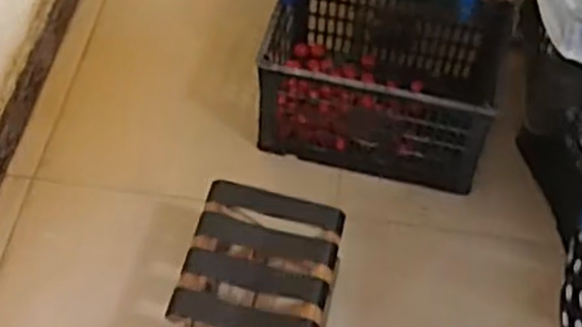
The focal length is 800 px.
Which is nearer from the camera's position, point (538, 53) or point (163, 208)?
point (538, 53)

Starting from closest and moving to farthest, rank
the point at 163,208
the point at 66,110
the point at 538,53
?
the point at 538,53, the point at 163,208, the point at 66,110

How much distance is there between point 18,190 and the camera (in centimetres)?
147.4

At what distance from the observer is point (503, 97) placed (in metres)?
1.522

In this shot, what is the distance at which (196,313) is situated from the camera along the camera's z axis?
116.9 cm

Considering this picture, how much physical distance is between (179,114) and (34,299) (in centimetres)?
44.2

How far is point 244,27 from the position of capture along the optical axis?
173.1cm

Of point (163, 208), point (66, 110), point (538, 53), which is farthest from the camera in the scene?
point (66, 110)

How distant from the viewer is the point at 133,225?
4.630 feet

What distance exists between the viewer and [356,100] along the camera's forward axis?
1.468 metres

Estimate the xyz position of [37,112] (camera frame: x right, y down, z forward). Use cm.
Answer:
(-49.2, -10.0, 157.0)

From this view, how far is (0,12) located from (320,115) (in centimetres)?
59.7

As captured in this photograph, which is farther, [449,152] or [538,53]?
[449,152]

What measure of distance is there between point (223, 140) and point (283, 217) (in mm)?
302

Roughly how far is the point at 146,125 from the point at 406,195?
0.517 metres

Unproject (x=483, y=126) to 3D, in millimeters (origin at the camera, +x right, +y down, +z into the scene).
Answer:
(342, -66, 1402)

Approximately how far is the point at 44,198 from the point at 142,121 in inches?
9.31

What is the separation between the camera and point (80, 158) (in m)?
1.504

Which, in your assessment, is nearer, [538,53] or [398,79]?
[538,53]

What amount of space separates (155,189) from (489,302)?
619 millimetres

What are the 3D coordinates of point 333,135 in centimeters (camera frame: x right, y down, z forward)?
(8.1, -5.3, 150.3)

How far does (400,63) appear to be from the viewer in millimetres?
1579

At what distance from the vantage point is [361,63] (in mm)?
1596
